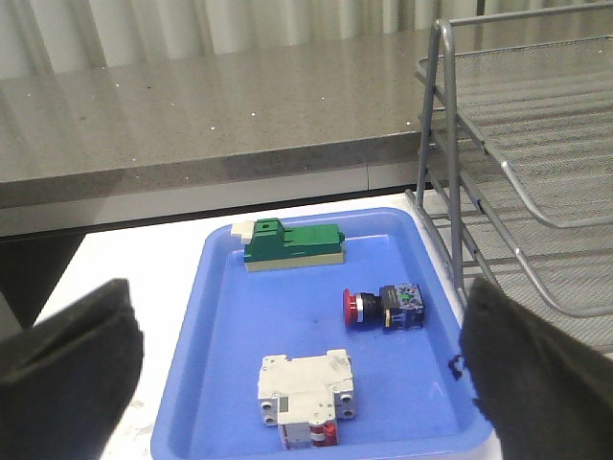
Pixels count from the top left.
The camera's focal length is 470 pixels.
### distance from camera to the point at (469, 327) (m)?
0.105 metres.

### Distance of the point at (476, 266) from the lens (m)?
0.517 metres.

### From the camera's point of view, which is nearer: the point at (390, 125) or the point at (256, 49)?
The point at (390, 125).

### Along the viewing direction, how far away is the point at (539, 172) (m)?
0.393 metres.

### How far is the point at (386, 310) from where the picture was taken (m)?
0.446 metres.

### Report the depth value at the point at (471, 293). Give it in m.
0.104 metres.

